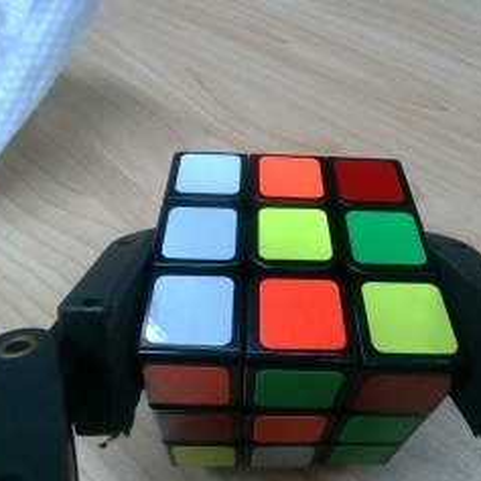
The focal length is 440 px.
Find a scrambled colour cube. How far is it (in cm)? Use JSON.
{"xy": [299, 234], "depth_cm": 7.9}
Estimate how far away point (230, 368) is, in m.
0.066
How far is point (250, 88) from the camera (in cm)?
23.0
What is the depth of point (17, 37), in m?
0.151
